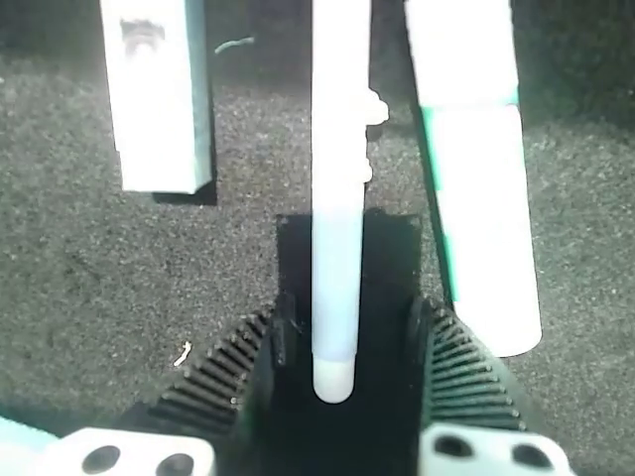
How do the spot at pixel x=146, y=446 and the spot at pixel x=149, y=249 compare, which is closer to the camera?
spot at pixel x=146, y=446
How do the spot at pixel x=28, y=69 and the spot at pixel x=554, y=320 compare, which is closer to the camera?
spot at pixel x=28, y=69
The spot at pixel x=149, y=249 is how far from the spot at pixel x=169, y=240, in millimeters?
6
I want to know how far the spot at pixel x=593, y=309 is from the camera. (in millimeters)
122
How far into the scene is the spot at pixel x=284, y=195, counting from the camera, in millimeters?
113
